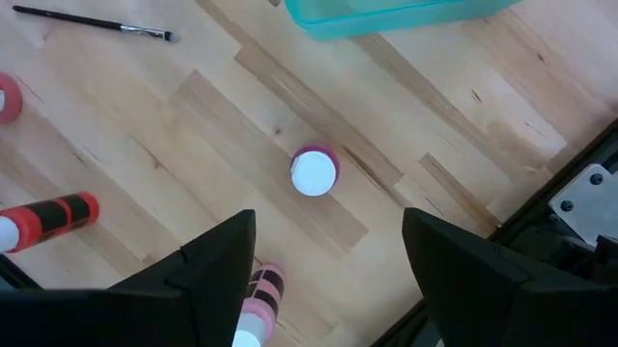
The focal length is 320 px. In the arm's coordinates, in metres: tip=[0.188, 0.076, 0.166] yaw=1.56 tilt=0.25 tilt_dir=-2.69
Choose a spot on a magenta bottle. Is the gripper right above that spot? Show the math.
Magenta bottle: at (313, 171)
Where the gripper would land: (341, 167)
Gap right in the image ≈ -0.017 m
Gap up in the image ≈ 0.009 m
Image right, in the arm's axes = (cos(yaw), sin(yaw)) = (cos(1.56), sin(1.56)) = (0.011, 1.000)
Image up, in the arm's axes = (-sin(yaw), cos(yaw)) = (-1.000, 0.011)
Move = gap right × image right + gap up × image up = -0.017 × (0.011, 1.000) + 0.009 × (-1.000, 0.011) = (-0.009, -0.017) m
Goal = tip + move = (0.188, 0.076) + (-0.009, -0.017) = (0.179, 0.059) m
Length of the move = √((-0.009)² + (-0.017)²) = 0.019 m
Lined up (within 0.02 m)? 0.019 < 0.02, so yes
